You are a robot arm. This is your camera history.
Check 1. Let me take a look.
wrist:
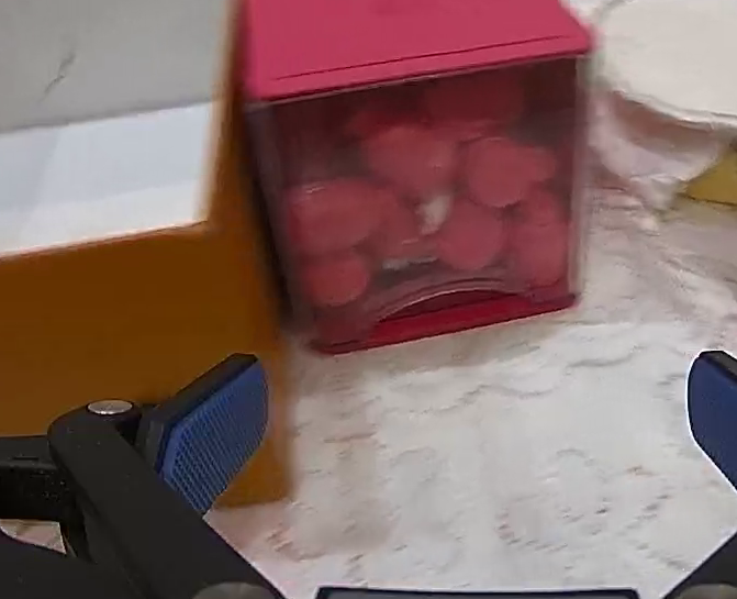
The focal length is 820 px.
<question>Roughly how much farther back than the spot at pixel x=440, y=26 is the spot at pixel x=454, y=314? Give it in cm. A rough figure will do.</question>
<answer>Approximately 6 cm.</answer>
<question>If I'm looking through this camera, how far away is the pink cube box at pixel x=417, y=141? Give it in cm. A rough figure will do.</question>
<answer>Approximately 27 cm.</answer>
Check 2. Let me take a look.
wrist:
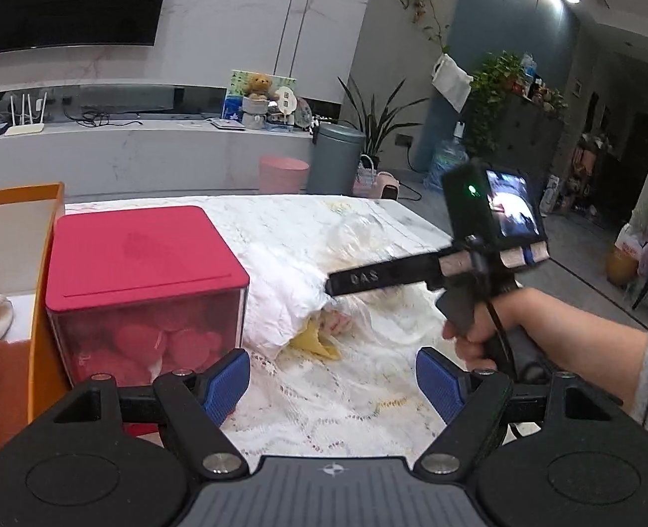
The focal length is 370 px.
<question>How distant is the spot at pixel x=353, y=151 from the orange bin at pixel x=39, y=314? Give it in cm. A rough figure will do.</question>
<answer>Approximately 174 cm.</answer>
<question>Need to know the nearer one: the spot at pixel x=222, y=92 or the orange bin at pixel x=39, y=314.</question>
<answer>The orange bin at pixel x=39, y=314.</answer>
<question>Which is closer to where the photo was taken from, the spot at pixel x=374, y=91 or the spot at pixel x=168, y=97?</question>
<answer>The spot at pixel x=168, y=97.</answer>
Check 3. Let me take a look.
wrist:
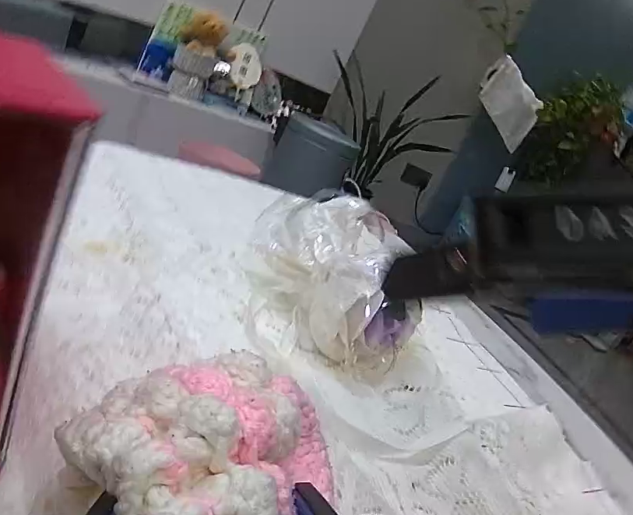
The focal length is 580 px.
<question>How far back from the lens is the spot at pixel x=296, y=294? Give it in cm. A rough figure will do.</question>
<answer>Approximately 37 cm.</answer>
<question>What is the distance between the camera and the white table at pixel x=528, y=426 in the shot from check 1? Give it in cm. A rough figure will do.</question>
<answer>Approximately 29 cm.</answer>
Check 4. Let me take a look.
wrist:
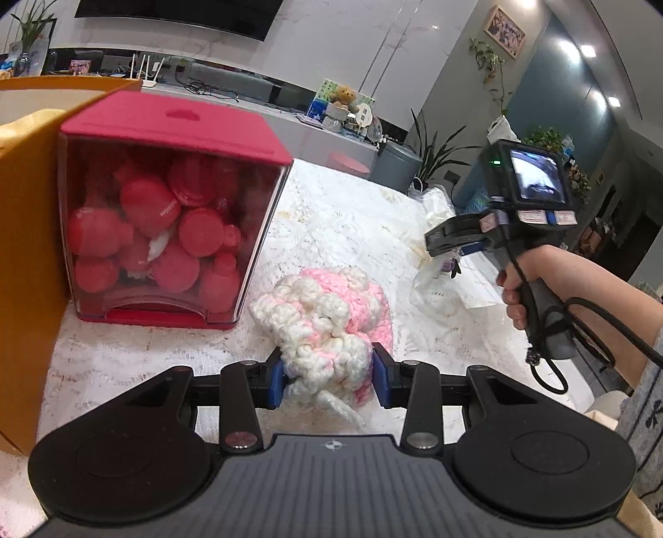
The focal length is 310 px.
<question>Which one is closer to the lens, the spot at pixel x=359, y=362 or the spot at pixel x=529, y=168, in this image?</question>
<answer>The spot at pixel x=359, y=362.</answer>
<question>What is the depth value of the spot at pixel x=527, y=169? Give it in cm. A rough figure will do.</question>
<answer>Approximately 22 cm.</answer>
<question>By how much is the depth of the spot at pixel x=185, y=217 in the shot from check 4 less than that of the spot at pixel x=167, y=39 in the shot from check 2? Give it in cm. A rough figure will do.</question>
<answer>130 cm.</answer>
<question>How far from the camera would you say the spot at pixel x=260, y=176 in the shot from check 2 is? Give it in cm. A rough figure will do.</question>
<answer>Approximately 154 cm.</answer>
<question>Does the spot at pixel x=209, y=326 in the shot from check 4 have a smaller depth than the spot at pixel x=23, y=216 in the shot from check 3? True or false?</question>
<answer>False.</answer>
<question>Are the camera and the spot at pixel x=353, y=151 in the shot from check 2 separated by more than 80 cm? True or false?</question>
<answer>True.</answer>
